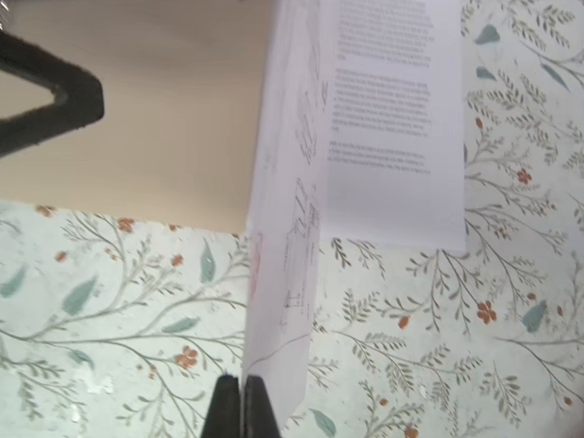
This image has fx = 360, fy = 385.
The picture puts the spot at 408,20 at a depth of 14 inches.
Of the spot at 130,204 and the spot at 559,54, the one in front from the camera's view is the spot at 130,204.
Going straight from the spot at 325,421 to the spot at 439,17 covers 14 inches.
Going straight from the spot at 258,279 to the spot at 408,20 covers 13 inches.
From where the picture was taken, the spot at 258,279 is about 4 inches away.
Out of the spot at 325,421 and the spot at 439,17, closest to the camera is the spot at 325,421.
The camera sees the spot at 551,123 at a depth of 15 inches.
